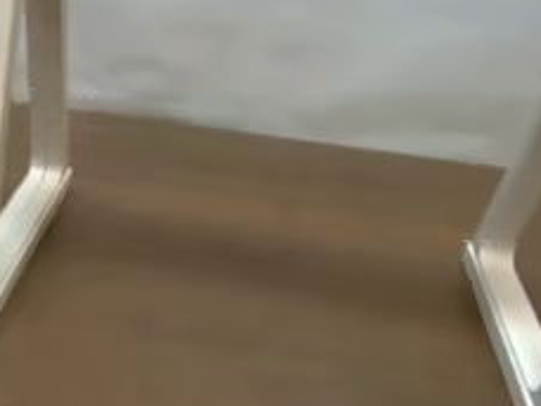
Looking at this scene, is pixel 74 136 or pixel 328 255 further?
pixel 74 136

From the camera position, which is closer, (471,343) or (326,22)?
(471,343)

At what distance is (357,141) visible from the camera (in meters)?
0.66

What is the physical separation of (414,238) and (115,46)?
27.4cm

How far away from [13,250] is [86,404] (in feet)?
0.35

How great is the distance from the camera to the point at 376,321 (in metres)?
0.43

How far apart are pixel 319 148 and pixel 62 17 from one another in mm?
269

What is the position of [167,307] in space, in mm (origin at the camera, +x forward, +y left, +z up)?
(411, 56, -56)

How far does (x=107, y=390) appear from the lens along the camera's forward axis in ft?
1.14

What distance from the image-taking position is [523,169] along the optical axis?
1.488ft

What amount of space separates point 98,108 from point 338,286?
0.28m

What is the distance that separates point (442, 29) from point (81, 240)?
33.6 centimetres

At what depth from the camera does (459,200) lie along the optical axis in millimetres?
591

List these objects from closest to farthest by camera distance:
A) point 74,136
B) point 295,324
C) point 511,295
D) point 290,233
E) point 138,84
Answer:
point 295,324
point 511,295
point 290,233
point 74,136
point 138,84

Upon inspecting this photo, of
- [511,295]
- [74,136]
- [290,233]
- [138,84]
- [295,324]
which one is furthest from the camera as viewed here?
[138,84]

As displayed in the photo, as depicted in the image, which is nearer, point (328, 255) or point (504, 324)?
point (504, 324)

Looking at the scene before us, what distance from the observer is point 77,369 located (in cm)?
35.5

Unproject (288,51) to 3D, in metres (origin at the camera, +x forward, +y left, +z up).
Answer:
(0.621, -0.012, 0.119)

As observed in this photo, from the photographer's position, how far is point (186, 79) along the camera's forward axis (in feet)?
2.05

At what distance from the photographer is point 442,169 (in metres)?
0.63

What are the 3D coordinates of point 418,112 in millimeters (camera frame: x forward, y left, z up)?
(652, -117, 73)

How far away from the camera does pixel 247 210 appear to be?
51.9 cm

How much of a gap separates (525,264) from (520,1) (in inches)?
8.53
